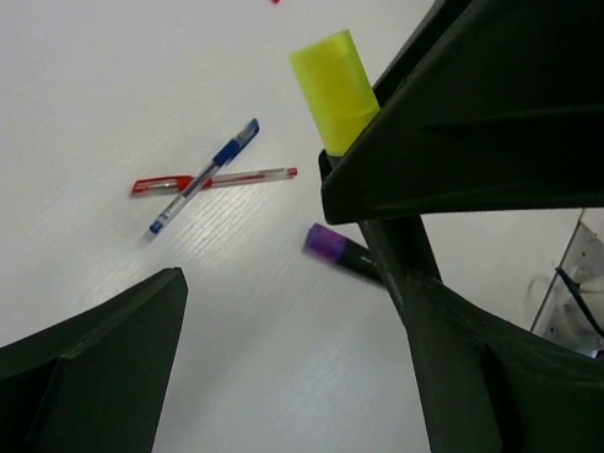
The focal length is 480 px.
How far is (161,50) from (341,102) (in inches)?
13.88

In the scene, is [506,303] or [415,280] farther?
[506,303]

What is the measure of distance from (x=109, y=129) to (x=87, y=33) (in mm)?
89

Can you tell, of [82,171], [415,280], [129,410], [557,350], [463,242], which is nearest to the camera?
[557,350]

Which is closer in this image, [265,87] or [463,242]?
[265,87]

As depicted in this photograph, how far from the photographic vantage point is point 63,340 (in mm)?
90

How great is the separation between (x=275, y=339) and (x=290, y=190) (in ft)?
0.445

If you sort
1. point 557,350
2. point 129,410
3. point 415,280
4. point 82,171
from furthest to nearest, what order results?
point 82,171, point 415,280, point 129,410, point 557,350

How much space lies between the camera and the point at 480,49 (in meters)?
0.116

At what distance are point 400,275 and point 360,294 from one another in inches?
12.17

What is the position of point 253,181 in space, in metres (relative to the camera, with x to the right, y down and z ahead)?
(-0.043, -0.041, 0.435)

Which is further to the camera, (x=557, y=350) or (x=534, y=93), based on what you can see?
(x=534, y=93)

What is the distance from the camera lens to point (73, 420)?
8.3 cm

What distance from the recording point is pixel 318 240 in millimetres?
439

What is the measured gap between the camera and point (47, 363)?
0.255 feet

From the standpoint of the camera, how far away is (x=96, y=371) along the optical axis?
0.092m

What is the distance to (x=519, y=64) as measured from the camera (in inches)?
4.52

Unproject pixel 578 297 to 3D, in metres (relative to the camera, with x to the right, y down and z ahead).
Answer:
(0.312, 0.080, 0.533)

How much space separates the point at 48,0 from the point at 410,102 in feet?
1.309

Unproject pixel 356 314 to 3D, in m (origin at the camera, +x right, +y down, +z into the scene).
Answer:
(0.051, 0.082, 0.447)

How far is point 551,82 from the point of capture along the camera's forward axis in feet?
0.375

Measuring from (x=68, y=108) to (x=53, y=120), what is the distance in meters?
0.016

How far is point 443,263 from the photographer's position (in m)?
0.505
